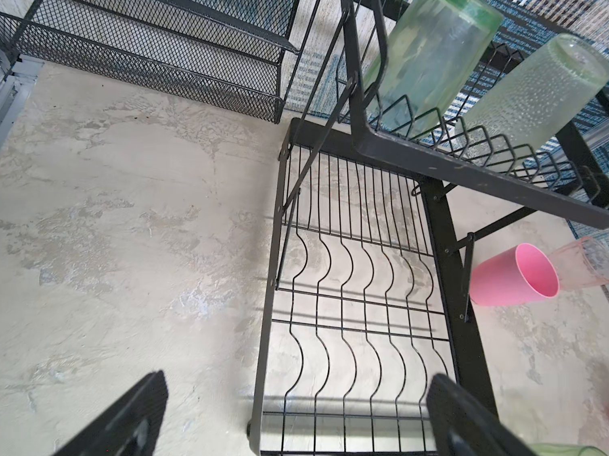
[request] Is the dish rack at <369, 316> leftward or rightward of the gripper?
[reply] right
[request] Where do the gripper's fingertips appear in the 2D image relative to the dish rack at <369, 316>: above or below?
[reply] below
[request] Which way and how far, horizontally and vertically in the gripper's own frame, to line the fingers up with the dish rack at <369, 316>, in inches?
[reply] right 4.1 in, down 7.0 in
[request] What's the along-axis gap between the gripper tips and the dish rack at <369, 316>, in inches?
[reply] 8.9 in
